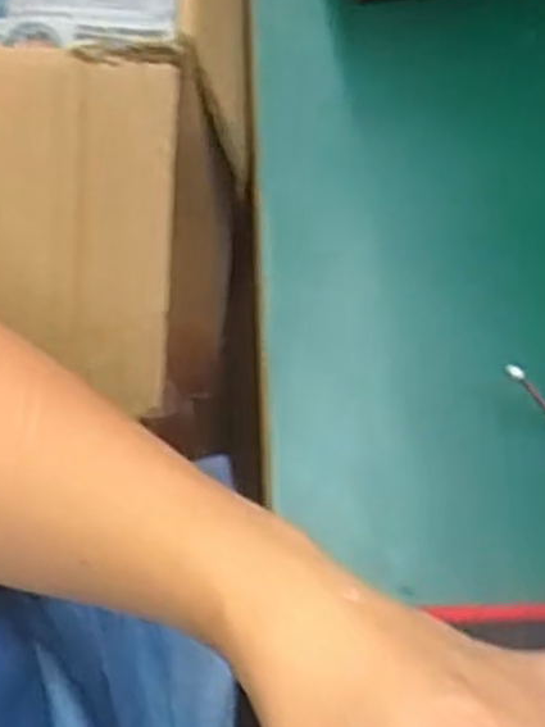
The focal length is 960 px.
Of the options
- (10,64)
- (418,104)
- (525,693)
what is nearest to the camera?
(525,693)

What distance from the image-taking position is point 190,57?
18.13 inches

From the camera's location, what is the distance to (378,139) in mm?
517

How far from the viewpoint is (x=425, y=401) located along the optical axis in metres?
0.445

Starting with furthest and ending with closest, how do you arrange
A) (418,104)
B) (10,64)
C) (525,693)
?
1. (418,104)
2. (10,64)
3. (525,693)

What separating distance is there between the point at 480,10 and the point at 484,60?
40 millimetres

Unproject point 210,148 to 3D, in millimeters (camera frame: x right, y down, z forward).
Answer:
(-34, -118, 523)

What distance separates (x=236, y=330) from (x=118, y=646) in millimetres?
207

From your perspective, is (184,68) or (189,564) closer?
(189,564)

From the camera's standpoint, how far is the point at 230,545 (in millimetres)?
355

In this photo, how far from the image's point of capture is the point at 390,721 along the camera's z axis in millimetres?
311

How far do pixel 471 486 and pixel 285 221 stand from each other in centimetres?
18.8

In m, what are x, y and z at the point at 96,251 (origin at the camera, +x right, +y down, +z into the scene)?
(-0.088, -0.056, 0.477)

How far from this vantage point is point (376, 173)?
19.95 inches

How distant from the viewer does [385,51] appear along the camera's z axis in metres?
0.539

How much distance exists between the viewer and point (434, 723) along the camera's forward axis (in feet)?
1.012

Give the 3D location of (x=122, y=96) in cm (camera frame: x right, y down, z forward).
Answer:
(-7.2, -12.8, 45.9)

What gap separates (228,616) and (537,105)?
305mm

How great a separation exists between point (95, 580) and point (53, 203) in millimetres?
195

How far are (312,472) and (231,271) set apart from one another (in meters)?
0.187

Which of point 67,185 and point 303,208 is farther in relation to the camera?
point 303,208

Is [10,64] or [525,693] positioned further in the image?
[10,64]

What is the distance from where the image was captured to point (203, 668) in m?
0.520
